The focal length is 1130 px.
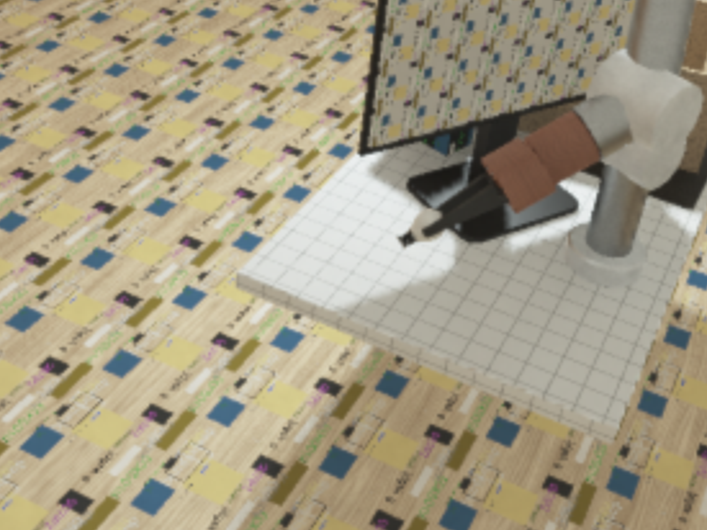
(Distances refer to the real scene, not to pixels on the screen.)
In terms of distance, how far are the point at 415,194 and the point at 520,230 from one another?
16.0 centimetres

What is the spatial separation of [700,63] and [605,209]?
64.0 centimetres

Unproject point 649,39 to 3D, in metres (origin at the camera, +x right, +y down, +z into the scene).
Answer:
(0.317, -0.240, 1.186)

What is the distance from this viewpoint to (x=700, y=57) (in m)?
1.971

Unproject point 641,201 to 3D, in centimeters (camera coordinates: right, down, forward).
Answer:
(37.7, -8.2, 146.9)

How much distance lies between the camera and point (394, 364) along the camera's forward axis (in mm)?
2267

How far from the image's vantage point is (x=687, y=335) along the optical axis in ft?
7.993

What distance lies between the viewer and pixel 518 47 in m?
1.499

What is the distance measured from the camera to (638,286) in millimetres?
1531

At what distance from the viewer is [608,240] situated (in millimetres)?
1503

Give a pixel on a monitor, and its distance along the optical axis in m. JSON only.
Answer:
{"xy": [494, 34], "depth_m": 1.459}

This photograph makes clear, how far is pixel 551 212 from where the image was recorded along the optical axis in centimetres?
163.2

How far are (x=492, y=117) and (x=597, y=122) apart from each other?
381 mm

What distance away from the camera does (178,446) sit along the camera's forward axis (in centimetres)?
204.1
